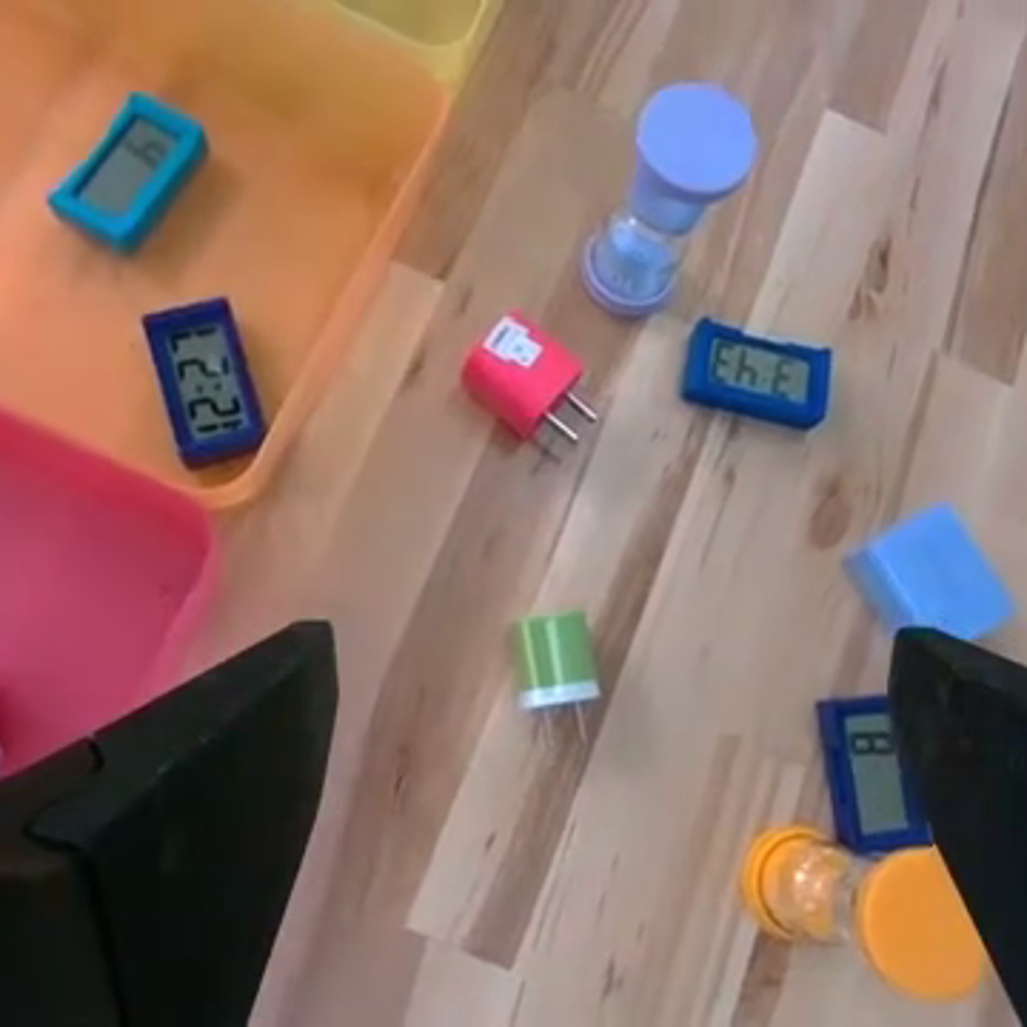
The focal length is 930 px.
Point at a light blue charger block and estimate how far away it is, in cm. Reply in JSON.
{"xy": [931, 586], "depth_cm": 38.2}
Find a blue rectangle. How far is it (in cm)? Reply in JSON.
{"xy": [118, 226], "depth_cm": 36.8}
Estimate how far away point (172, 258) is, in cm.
38.7
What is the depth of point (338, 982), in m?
0.34
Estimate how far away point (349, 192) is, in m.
0.41
